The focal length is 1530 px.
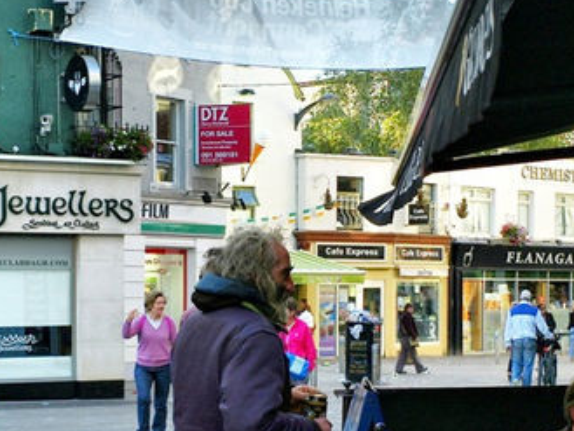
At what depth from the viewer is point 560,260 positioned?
6013 cm

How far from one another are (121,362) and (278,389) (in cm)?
2523

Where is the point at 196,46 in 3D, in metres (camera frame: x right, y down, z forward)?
(-0.74, -1.37, 12.50)

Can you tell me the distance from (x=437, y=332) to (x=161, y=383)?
38.0 m

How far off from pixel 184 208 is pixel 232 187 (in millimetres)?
3278

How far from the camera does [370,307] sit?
177ft

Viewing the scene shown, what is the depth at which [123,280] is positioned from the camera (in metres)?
30.3

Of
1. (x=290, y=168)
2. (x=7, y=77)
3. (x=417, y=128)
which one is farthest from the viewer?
(x=290, y=168)

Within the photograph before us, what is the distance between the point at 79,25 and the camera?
1361 centimetres

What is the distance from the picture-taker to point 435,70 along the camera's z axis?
20.4ft

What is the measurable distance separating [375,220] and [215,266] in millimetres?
6278

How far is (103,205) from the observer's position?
97.4 ft

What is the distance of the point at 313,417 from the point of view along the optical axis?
5.00 metres

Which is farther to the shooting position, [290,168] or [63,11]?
[290,168]

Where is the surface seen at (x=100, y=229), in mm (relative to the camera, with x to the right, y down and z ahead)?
(-3618, 275, 29649)

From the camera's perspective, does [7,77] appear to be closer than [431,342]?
Yes

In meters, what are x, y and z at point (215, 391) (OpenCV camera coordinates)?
(-0.23, 0.56, 4.84)

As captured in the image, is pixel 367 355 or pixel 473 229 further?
pixel 473 229

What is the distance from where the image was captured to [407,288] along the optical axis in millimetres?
54651

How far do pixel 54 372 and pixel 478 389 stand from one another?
68.4ft

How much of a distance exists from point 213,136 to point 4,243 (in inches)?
296

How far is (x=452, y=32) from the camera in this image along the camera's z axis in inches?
193

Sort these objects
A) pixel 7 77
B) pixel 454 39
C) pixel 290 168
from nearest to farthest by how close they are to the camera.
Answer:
pixel 454 39 → pixel 7 77 → pixel 290 168
